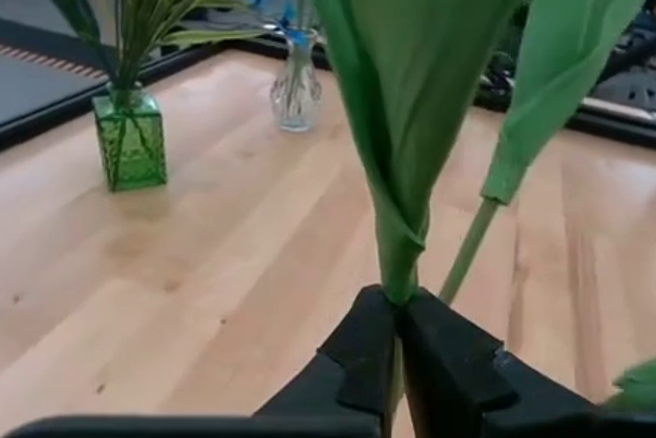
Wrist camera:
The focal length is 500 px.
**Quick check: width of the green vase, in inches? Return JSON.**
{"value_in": 2.1}

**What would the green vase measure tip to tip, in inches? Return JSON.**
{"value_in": 3.4}

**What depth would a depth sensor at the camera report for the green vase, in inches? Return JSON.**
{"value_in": 17.5}

